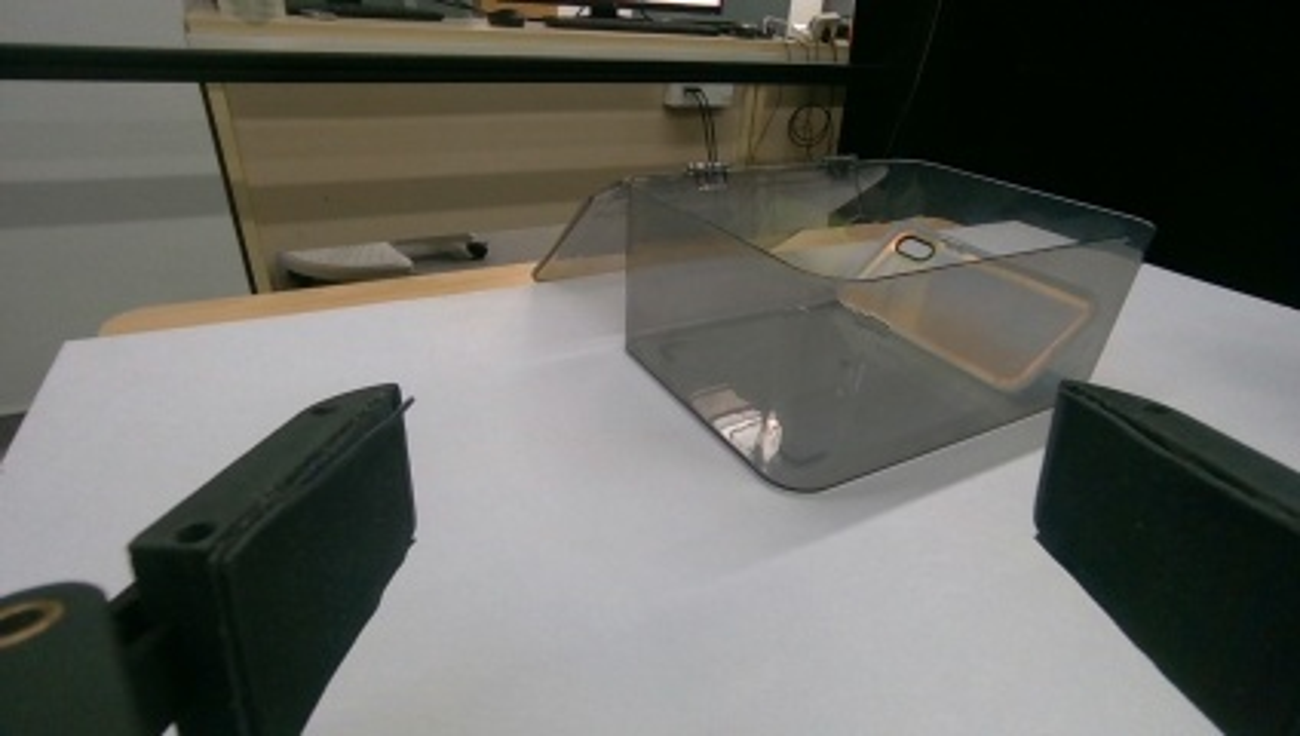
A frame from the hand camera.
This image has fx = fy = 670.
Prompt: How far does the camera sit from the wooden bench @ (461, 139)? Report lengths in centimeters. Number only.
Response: 139

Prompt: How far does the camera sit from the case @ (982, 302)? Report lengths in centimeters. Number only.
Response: 28

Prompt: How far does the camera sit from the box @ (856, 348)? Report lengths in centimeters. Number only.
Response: 25

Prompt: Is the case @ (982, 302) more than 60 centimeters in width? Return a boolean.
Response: false

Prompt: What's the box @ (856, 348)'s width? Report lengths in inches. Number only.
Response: 10

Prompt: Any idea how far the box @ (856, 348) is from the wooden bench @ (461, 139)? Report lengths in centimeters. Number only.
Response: 132

